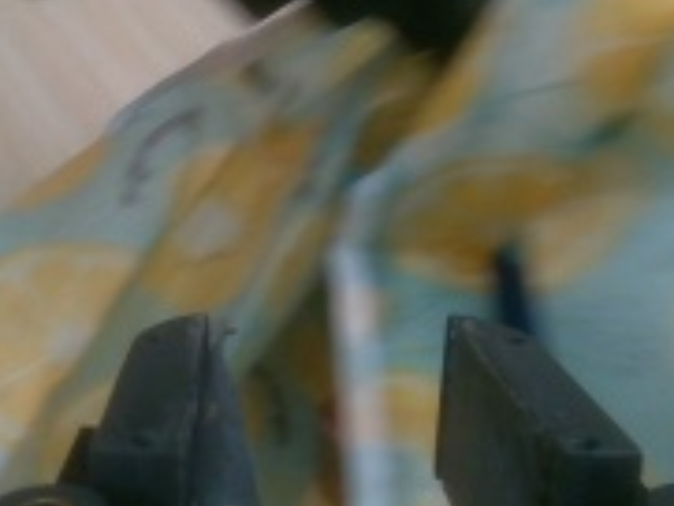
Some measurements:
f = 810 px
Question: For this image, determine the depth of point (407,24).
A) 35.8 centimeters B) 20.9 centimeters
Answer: B)

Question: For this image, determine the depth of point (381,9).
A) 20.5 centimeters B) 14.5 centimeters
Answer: A)

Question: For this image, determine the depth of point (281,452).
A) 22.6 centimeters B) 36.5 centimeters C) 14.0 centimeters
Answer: A)

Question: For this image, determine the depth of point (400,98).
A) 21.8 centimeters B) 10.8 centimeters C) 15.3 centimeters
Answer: A)

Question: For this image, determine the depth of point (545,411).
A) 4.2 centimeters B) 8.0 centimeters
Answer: B)

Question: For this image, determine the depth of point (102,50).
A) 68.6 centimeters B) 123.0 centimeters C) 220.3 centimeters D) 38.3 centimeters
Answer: D)

